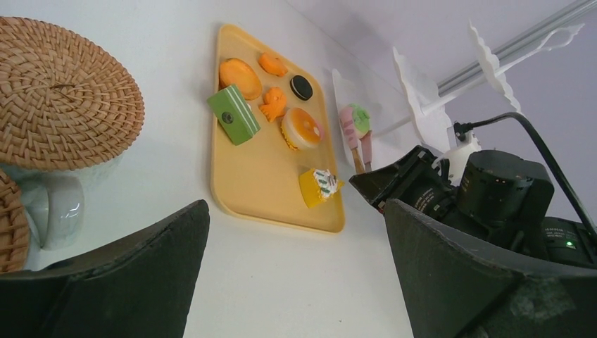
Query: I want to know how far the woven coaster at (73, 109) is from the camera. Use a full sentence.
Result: The z-distance from the camera to the woven coaster at (73, 109) is 6.8 inches.
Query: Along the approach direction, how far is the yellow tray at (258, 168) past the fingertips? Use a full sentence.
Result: The forward offset of the yellow tray from the gripper's fingertips along the gripper's axis is 6.6 inches.
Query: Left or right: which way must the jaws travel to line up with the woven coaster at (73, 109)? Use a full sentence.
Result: The woven coaster at (73, 109) is positioned to the gripper's left.
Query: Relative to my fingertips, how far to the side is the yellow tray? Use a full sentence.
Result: The horizontal offset in the image from the tool tip to the yellow tray is 2.0 inches to the left.
